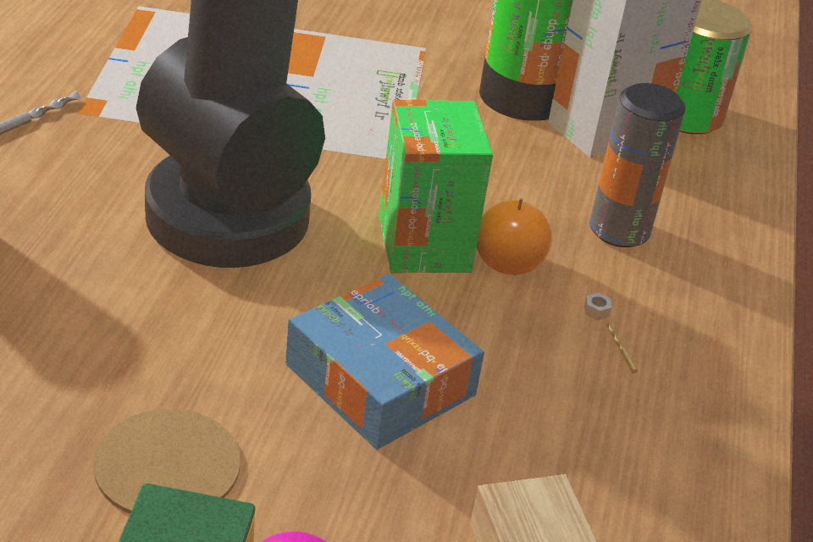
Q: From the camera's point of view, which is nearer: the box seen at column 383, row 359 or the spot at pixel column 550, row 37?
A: box seen at column 383, row 359
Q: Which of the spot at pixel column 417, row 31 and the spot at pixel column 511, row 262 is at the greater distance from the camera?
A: spot at pixel column 417, row 31
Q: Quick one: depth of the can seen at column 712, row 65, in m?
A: 1.22
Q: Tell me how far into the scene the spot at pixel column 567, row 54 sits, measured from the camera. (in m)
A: 1.21
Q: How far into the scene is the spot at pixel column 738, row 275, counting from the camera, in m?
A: 1.11
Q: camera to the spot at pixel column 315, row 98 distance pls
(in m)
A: 1.25
